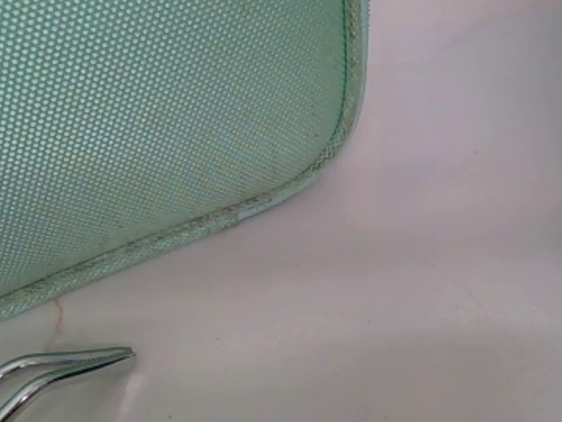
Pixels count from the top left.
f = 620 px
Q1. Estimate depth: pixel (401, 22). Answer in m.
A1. 0.281 m.

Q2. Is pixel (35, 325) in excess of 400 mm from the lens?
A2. No.

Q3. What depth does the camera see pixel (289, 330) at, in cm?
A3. 18.3 cm.

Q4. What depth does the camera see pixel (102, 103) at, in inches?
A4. 5.9 in.

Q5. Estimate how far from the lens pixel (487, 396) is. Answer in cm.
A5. 16.4 cm.

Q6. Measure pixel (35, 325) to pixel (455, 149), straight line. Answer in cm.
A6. 15.6 cm.

